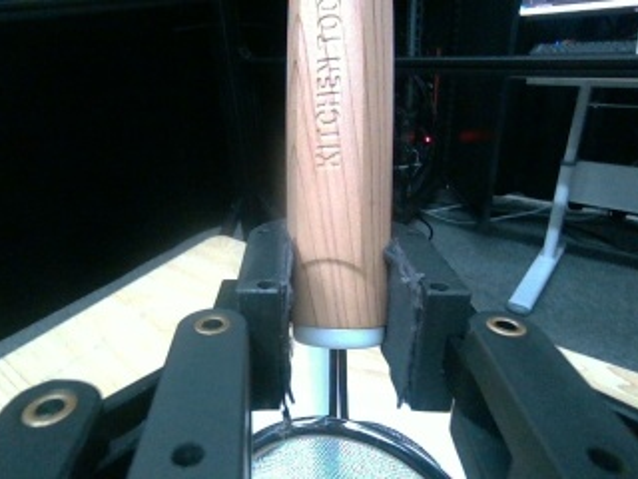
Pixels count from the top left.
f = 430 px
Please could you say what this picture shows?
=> It shows a black robotic-style gripper holding a mesh kitchen tool by its wooden handle above a light wooden surface.
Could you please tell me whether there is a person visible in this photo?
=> No, nobody is visible.
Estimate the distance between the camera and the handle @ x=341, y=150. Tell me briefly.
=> Looks like 0.09 meters.
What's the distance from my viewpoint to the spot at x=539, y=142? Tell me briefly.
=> Depth: 1.94 meters.
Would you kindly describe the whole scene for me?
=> A black gripper holds the wooden handle of a kitchen tool, with a round wire mesh partly visible at the bottom of the view. Below is a pale wooden surface, and the left side of the background is very dark. On the right, a desk with a light metal leg stands on a grey floor, with a keyboard and part of a lit screen on top.
